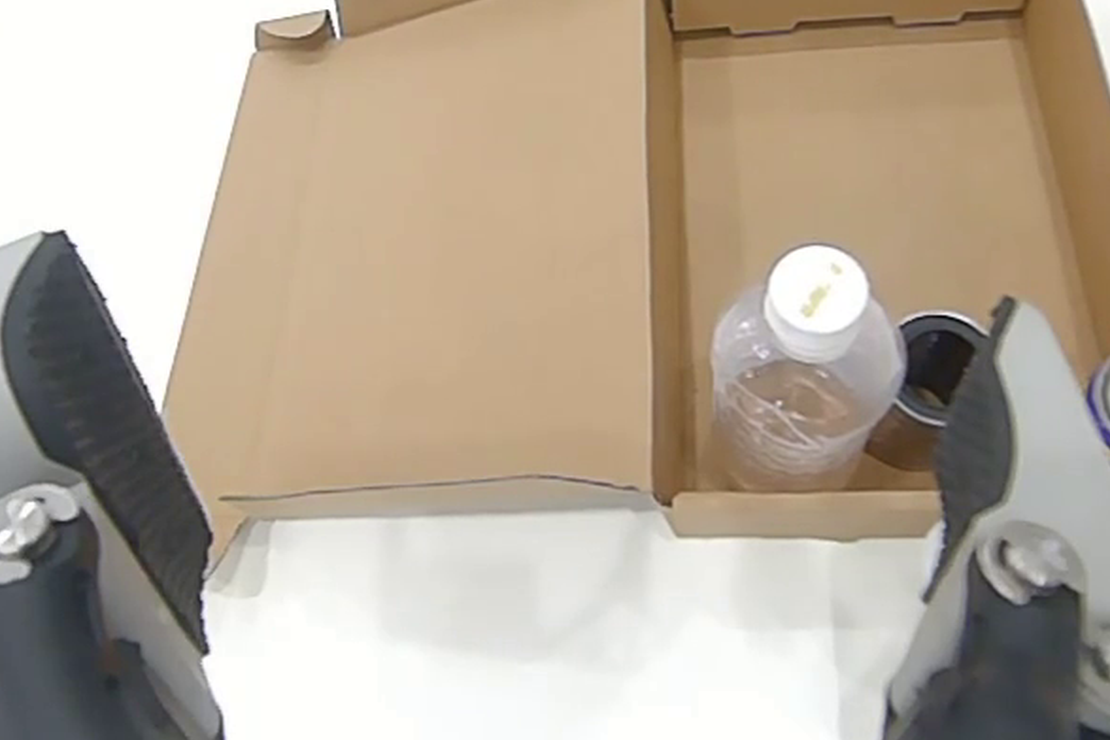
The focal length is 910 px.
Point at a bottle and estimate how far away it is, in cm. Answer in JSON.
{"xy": [810, 365], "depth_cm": 28.9}
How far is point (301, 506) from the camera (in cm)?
40.8
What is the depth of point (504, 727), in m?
0.40
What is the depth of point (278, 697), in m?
0.42
